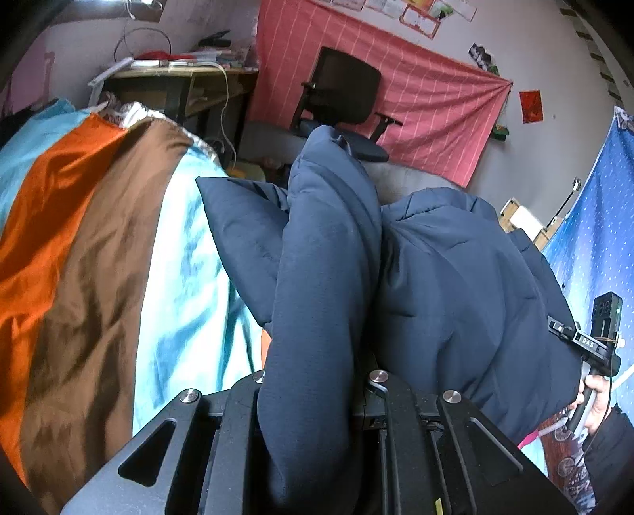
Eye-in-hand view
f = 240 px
Find the large navy puffer jacket and give the pixel.
Answer:
(456,285)
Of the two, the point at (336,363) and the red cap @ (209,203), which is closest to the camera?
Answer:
The camera can't see the red cap from here.
